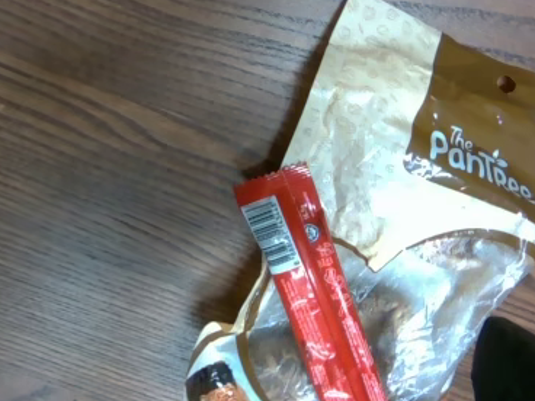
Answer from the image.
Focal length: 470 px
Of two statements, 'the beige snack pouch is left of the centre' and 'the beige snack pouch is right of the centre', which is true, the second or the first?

The second

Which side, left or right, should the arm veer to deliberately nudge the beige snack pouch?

Right

